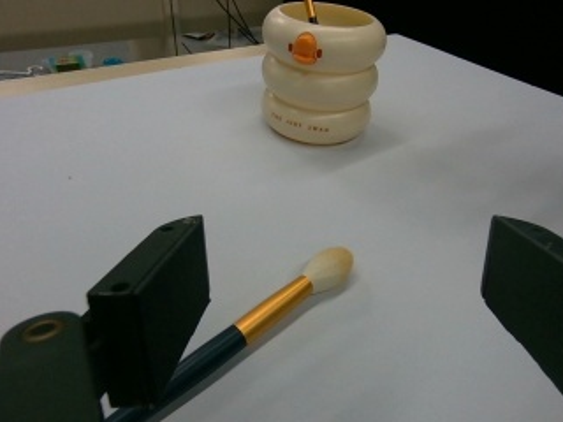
Quick one: how much further out is pixel (438,359) than pixel (514,313)? Answer in centimeters. Just the number.

11.3

Quick one: how much further out is pixel (354,153) than pixel (482,262)? Answer in centimeters. Just the number.

9.4

Quick one: how much further out is pixel (136,83) than pixel (21,108)? Answer in centimeters. Just the number.

5.8

Give me the depth of pixel (55,278). Answer in centimeters. Just the number.

21.7

Checking: how far is pixel (55,278) from pixel (514,313)? Answer in centimeters. Just the number.

22.2

For the log: distance between pixel (21,108) and pixel (136,83)? Answer in centimeters. Just the number.

10.6

How long would a straight line from pixel (438,359) to pixel (354,153) be? Answer in centimeters. Just the number.

19.6

